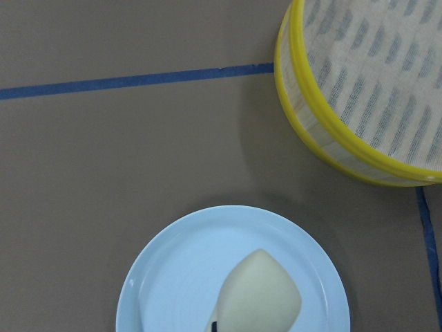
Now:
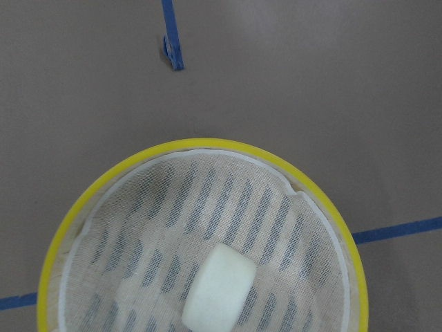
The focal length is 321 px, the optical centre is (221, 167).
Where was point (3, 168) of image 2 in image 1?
out of view
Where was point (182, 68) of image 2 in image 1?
out of view
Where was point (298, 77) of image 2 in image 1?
out of view
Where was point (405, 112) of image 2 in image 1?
out of view
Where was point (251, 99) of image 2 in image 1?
out of view
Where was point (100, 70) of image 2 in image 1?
out of view
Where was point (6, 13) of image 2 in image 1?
out of view
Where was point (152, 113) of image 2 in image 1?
out of view
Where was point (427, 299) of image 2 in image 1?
out of view
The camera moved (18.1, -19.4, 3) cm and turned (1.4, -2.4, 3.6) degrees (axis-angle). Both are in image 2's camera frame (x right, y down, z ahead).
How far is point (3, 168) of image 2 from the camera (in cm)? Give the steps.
Same point in image 1: out of view, so can't triangulate
Depth by eye ~ 27.7 cm
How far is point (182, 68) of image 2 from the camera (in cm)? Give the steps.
Same point in image 1: out of view, so can't triangulate
Depth by eye ~ 28.3 cm
